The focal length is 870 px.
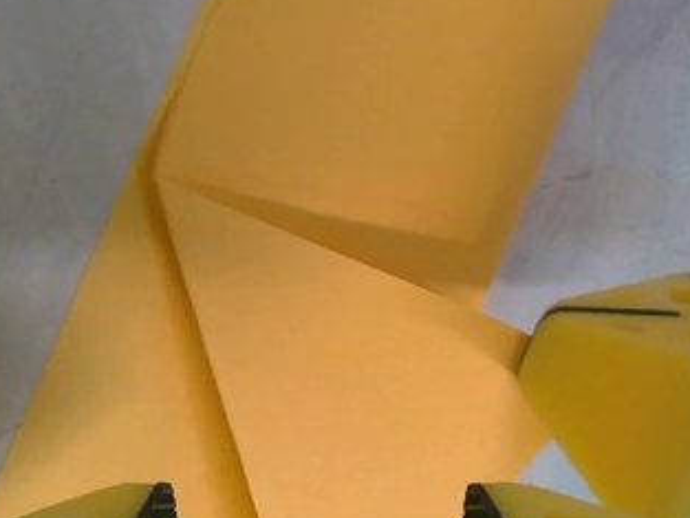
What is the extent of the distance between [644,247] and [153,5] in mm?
192

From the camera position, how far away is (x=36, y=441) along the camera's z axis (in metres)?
0.101

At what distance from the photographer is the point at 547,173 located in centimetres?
18.3

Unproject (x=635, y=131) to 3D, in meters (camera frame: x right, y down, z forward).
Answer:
(0.071, -0.032, 0.213)

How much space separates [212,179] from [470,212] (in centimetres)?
6.8

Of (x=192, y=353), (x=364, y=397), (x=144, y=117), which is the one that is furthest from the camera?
(x=364, y=397)

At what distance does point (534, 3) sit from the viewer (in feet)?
0.504

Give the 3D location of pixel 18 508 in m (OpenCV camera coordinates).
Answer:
(-0.038, 0.029, 0.102)

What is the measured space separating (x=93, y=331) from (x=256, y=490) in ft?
0.155

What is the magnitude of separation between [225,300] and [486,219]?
6.9 centimetres

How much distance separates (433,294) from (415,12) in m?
0.047

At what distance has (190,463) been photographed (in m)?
0.124

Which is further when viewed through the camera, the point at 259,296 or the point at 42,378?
the point at 259,296

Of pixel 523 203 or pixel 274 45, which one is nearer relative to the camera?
pixel 274 45

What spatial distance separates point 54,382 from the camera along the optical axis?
99 mm

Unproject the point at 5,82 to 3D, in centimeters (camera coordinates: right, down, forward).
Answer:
(-3.3, -1.7, 8.1)

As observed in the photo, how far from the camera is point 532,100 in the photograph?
166 millimetres

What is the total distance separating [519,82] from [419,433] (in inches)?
2.61

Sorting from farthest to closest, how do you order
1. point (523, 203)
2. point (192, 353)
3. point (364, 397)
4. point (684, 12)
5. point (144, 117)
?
point (684, 12), point (523, 203), point (364, 397), point (192, 353), point (144, 117)

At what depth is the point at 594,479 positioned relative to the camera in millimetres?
138

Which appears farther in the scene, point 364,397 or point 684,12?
point 684,12

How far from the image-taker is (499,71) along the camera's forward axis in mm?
152

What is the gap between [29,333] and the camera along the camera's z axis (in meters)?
0.094
